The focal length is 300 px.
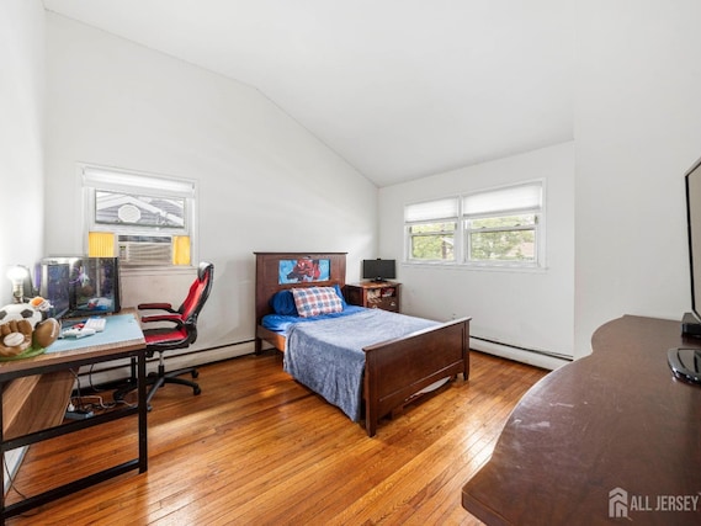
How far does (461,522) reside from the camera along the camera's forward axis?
4.87 ft

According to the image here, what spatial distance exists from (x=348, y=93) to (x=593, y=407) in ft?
11.7

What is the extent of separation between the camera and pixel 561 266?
3.32 metres

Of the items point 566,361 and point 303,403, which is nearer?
point 303,403

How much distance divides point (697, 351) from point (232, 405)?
281 centimetres

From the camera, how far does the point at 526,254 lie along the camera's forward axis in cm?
364

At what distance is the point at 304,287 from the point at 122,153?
2441mm

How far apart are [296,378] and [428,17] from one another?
3288 mm

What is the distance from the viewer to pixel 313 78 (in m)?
3.33

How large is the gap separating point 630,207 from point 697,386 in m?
1.06

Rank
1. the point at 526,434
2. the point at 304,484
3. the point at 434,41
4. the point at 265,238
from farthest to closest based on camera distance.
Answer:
the point at 265,238 > the point at 434,41 > the point at 304,484 > the point at 526,434

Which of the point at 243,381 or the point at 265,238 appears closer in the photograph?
the point at 243,381

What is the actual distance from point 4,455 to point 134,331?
0.77 meters

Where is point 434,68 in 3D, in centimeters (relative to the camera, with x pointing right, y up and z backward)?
(76, 179, -280)

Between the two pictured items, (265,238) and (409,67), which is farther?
(265,238)

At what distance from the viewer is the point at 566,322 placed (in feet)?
10.7

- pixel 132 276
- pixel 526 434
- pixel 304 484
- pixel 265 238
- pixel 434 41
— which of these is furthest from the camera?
pixel 265 238

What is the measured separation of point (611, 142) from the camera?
1.60 m

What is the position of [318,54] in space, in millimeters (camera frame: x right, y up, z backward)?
(-322, 2045, -2971)

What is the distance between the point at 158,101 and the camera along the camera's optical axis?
10.3ft

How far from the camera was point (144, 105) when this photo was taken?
3.05m

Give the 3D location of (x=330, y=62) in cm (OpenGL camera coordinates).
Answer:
(-21, 201, -303)

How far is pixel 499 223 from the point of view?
3874mm
